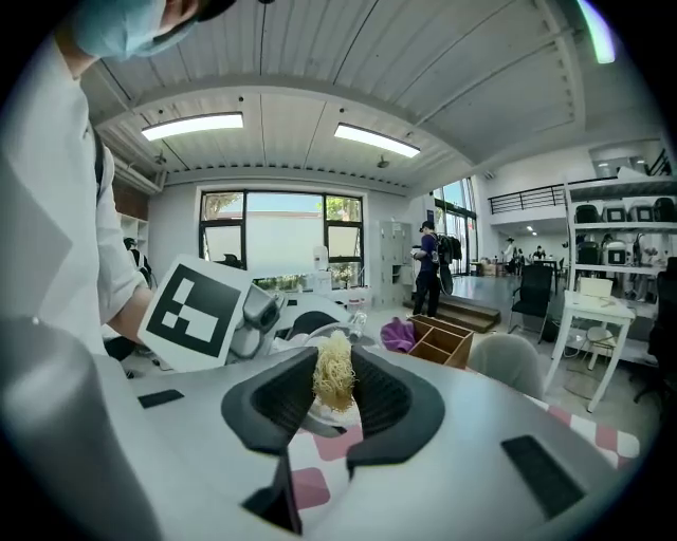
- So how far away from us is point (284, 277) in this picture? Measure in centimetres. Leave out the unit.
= 327
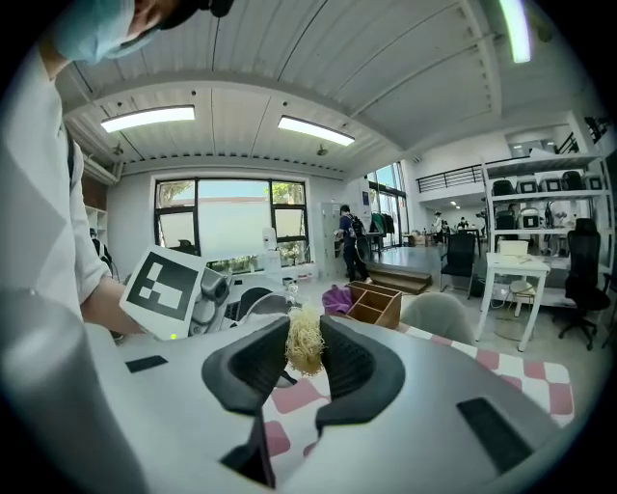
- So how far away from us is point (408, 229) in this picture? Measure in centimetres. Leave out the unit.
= 525
